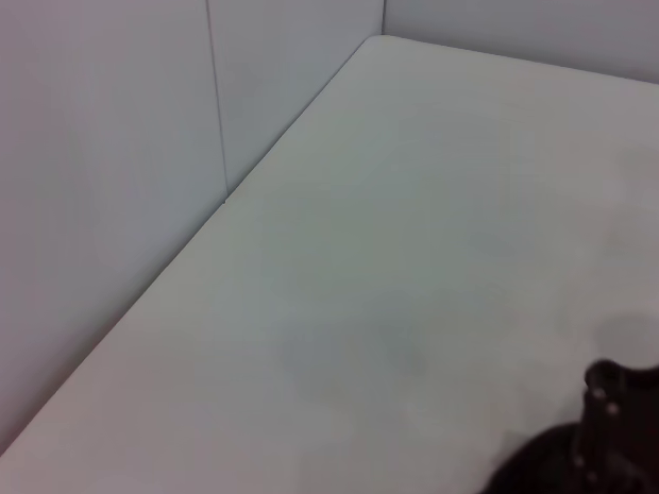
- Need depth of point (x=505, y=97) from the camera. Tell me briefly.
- About 72.0 cm.
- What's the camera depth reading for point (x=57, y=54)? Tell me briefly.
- Roughly 35.0 cm from the viewpoint.
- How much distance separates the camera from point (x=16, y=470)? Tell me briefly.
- Looks like 38.0 cm.
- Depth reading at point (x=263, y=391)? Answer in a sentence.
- Its depth is about 42.5 cm.
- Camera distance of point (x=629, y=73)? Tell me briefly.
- 76.8 cm.
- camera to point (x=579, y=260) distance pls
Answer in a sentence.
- The camera is 52.5 cm from point (x=579, y=260).
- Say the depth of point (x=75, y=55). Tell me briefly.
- Looks like 36.2 cm.
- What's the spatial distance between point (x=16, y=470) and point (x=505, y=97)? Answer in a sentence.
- That's roughly 58.7 cm.
